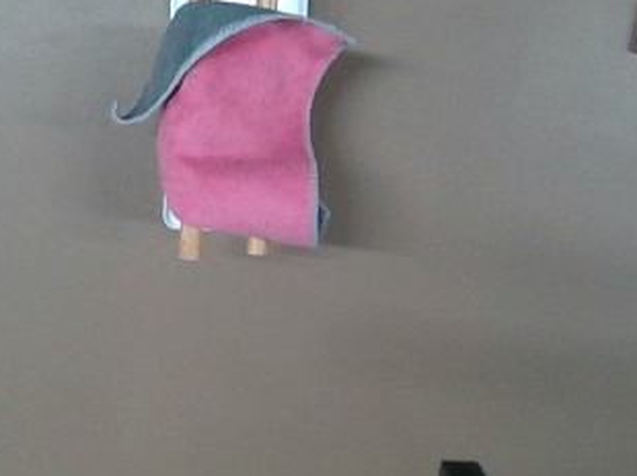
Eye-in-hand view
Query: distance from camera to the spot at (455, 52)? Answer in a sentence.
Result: The z-distance from the camera to the spot at (455, 52) is 24.6 inches.
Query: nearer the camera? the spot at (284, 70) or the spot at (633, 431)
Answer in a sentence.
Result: Comparing the spot at (284, 70) and the spot at (633, 431), the smaller distance from the camera belongs to the spot at (284, 70).
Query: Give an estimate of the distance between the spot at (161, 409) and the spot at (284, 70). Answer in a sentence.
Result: The direct distance between the spot at (161, 409) and the spot at (284, 70) works out to 12.2 inches.
